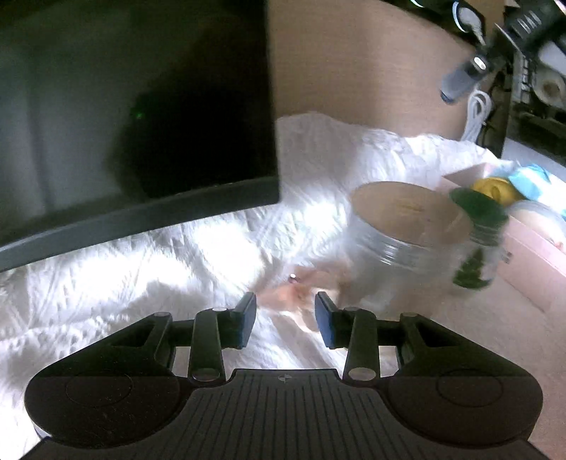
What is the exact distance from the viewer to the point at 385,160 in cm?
30.9

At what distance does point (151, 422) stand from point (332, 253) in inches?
8.62

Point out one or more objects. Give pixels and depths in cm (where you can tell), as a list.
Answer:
- pink box (531, 255)
- green-lidded glass jar (478, 244)
- dark monitor screen (142, 106): 10.4 cm
- white textured cloth (142, 269): 18.2 cm

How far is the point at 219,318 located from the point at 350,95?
0.978 feet

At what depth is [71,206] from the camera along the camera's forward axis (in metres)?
0.109

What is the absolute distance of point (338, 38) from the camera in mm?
241

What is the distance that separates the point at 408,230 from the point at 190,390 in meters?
0.116

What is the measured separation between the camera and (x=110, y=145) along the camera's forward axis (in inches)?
4.18

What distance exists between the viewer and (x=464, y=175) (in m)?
0.372

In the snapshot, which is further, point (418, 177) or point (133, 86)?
point (418, 177)

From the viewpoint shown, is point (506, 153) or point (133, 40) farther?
point (506, 153)

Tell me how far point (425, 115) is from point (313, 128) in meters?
0.234

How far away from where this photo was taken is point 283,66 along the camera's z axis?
23.6cm

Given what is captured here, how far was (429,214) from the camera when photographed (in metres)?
0.140

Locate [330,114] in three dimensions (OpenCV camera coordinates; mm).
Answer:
(46, -147, 289)

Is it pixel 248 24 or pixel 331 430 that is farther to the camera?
pixel 248 24

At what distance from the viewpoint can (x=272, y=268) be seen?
0.702ft

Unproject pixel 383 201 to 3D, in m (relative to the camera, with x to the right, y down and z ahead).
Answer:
(0.054, -0.022, 0.152)
